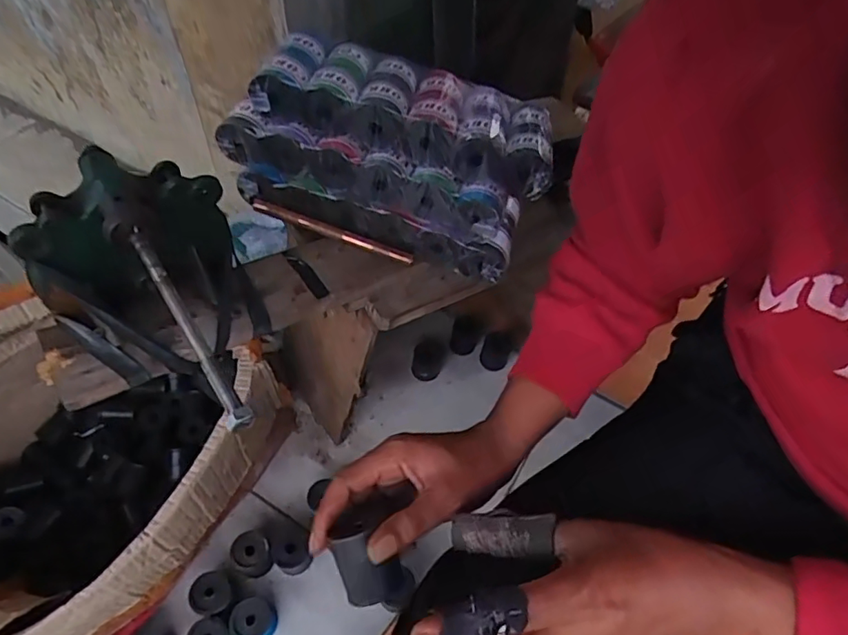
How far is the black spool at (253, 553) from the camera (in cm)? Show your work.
Edge pixels: (252, 529), (252, 578)
True span ≈ 5.8 cm
Apparent span = 578 − 529 = 49 px
Focal length ≈ 530 px
Depth = focal length × true span ÷ apparent span = 530 × 5.8 ÷ 49 = 62.7 cm
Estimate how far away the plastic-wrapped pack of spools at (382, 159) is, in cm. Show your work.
Edge pixels: (246, 90), (545, 189)
True span ≈ 29.3 cm
Apparent span = √((545 − 246)² + (189 − 90)²) = 315 px
Depth = focal length × true span ÷ apparent span = 530 × 29.3 ÷ 315 = 49.3 cm
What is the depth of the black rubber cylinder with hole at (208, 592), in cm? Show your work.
Edge pixels: (211, 571), (211, 615)
True span ≈ 5.1 cm
Apparent span = 615 − 571 = 44 px
Depth = focal length × true span ÷ apparent span = 530 × 5.1 ÷ 44 = 61.4 cm
